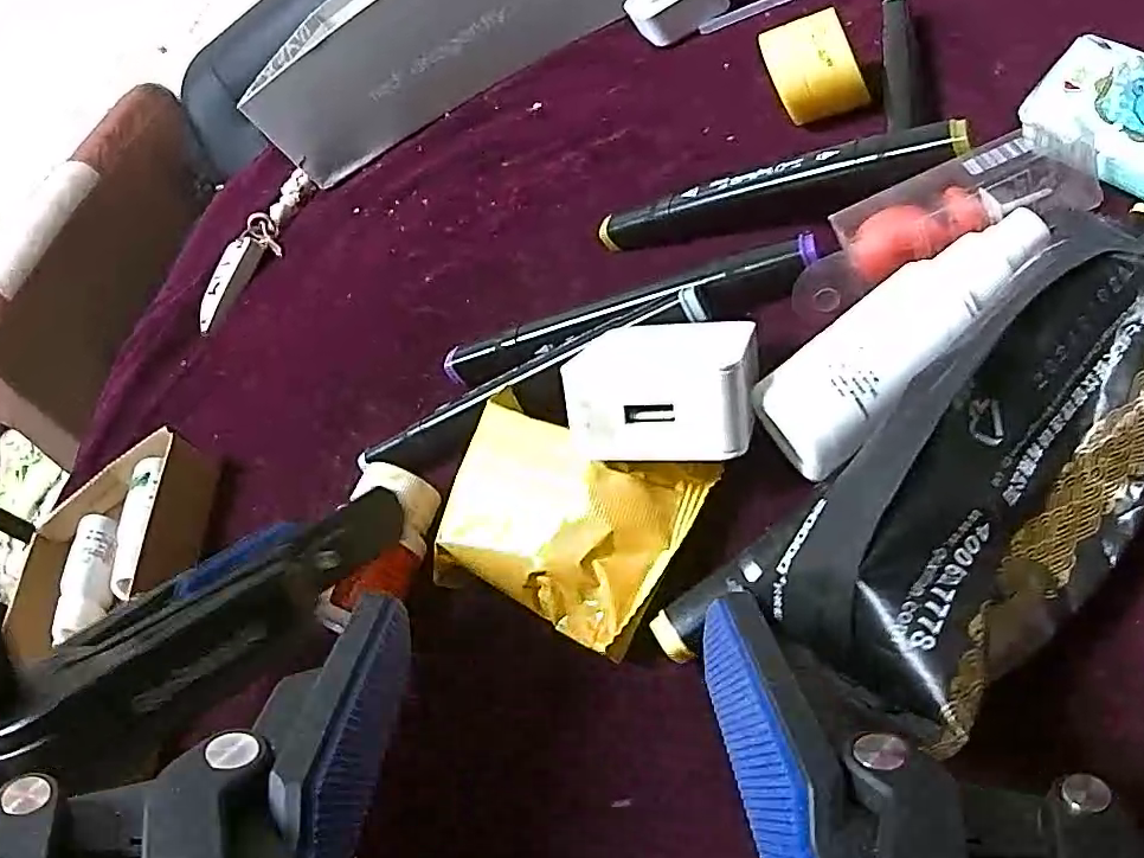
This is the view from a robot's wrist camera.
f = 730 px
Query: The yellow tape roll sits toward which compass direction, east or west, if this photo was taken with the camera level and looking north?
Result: east
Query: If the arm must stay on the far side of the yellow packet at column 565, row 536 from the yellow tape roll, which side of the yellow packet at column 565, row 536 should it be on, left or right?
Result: left
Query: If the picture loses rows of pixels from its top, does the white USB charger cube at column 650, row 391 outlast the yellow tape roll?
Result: yes
